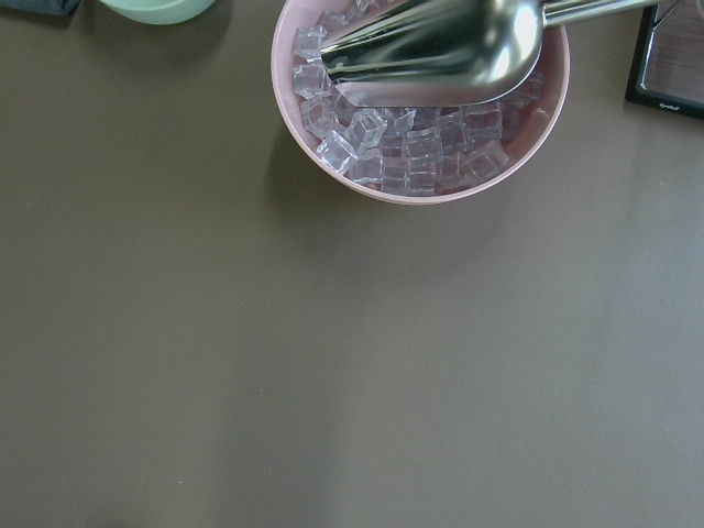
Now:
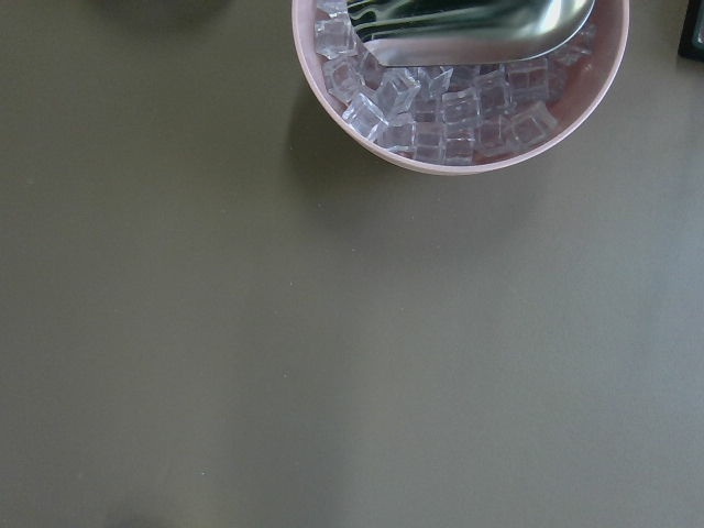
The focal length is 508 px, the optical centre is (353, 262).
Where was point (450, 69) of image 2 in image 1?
[413, 110]
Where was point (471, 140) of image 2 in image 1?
[433, 173]
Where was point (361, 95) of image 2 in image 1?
[333, 131]
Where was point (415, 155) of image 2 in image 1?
[382, 186]
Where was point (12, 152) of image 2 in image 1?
[12, 177]
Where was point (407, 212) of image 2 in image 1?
[378, 238]
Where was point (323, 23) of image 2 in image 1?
[301, 67]
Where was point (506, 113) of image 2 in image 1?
[464, 150]
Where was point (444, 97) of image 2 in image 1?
[409, 135]
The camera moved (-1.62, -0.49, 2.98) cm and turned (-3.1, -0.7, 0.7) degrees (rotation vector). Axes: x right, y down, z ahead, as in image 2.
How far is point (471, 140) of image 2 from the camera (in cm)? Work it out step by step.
Match in image 1: (433, 173)
Lens distortion: small
Corrected for the turn = (433, 173) rotated by (3.1, 0.7, -0.7) degrees = (439, 143)
Parallax in x = 439 − 471 = -32 px
Pixels from centre = 439 − 353 = 86 px
Depth = (focal length × move right − pixels from centre × move ahead) / parallax = (508 × (-1.62) − 86 × 2.98) / (-32) = (-822.96 − 256.28) / (-32) = -1079.24 / (-32) = 33.7 cm
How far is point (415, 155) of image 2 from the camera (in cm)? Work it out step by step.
Match in image 1: (382, 186)
Lens distortion: small
Corrected for the turn = (382, 186) rotated by (3.1, 0.7, -0.7) degrees = (387, 157)
Parallax in x = 387 − 415 = -28 px
Pixels from centre = 387 − 353 = 34 px
Depth = (focal length × move right − pixels from centre × move ahead) / parallax = (508 × (-1.62) − 34 × 2.98) / (-28) = (-822.96 − 101.32) / (-28) = -924.28 / (-28) = 33.0 cm
